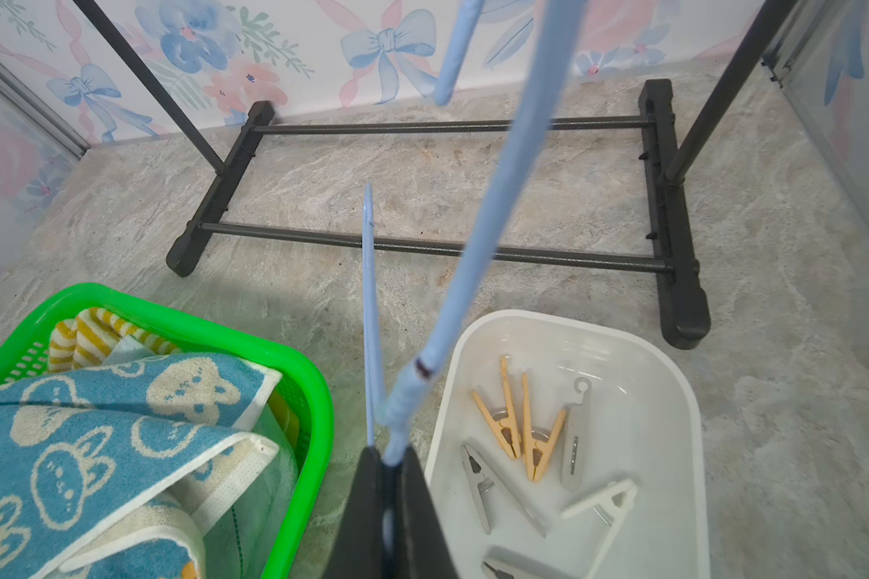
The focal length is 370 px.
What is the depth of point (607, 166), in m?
0.44
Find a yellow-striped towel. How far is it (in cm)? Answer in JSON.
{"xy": [84, 337], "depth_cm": 36.8}
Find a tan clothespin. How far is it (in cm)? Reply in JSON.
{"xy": [503, 426], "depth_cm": 30.9}
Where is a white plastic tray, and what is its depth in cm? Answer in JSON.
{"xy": [645, 426], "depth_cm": 27.4}
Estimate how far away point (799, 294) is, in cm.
32.3
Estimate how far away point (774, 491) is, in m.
0.26
